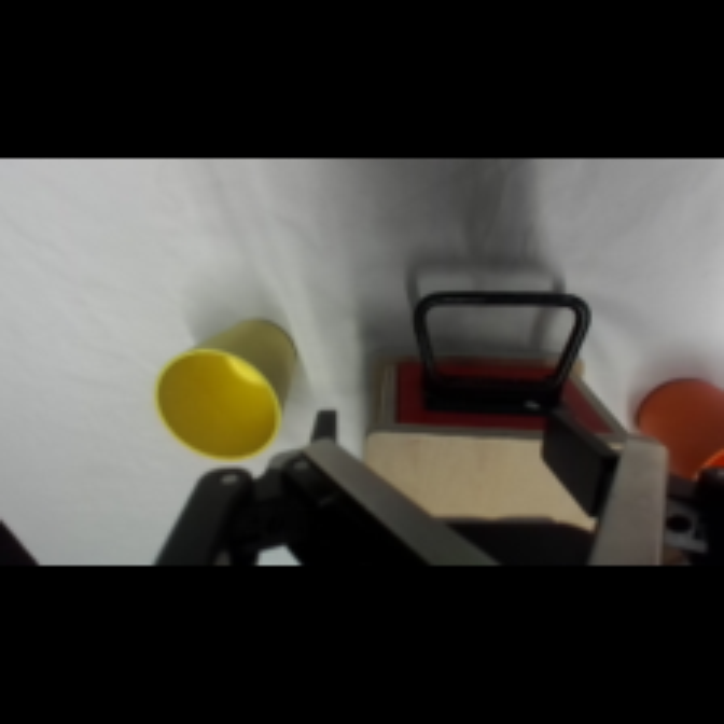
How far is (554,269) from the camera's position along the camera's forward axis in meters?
0.268

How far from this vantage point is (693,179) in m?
0.238

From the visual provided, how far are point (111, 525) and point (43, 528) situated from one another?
0.083 metres

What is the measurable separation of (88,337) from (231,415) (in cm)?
14.6

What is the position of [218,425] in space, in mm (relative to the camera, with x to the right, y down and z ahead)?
(-101, 40, 271)

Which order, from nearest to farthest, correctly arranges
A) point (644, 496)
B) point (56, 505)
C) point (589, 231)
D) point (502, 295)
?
1. point (644, 496)
2. point (502, 295)
3. point (589, 231)
4. point (56, 505)

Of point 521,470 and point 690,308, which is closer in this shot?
point 521,470

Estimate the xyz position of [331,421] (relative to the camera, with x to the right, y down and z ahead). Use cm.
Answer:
(-1.1, 1.9, 13.6)

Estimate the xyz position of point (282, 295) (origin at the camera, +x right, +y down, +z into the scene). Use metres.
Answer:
(-0.060, -0.053, 0.292)

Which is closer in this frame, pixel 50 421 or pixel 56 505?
pixel 50 421

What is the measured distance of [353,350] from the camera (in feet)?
1.002

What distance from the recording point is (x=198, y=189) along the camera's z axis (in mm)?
265

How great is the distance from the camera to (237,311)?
0.986 feet

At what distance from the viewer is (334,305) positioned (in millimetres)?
292

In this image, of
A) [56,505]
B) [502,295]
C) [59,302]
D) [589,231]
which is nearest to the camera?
[502,295]

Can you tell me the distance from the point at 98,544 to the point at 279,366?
34.5 centimetres

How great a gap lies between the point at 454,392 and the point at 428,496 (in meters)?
0.066

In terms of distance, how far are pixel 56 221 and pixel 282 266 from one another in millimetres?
167

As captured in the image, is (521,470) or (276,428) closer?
(521,470)

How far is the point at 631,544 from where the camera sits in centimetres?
7.4

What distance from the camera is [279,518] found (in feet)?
0.340

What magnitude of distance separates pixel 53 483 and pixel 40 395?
105mm

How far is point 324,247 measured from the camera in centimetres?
27.5
